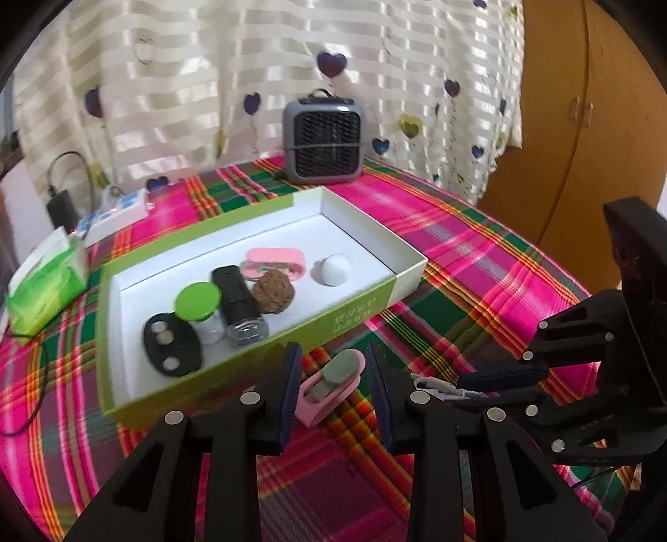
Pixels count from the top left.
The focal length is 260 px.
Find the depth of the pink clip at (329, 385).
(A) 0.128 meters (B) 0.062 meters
A
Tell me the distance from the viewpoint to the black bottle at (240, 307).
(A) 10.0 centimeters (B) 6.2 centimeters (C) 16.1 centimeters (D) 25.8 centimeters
C
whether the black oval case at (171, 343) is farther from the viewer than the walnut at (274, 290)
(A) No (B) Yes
A
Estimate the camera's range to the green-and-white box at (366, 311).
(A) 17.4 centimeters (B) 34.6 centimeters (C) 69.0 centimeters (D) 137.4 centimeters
A
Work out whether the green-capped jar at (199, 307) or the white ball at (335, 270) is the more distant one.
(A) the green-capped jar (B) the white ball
B
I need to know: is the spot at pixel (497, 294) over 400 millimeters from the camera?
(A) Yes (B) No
B
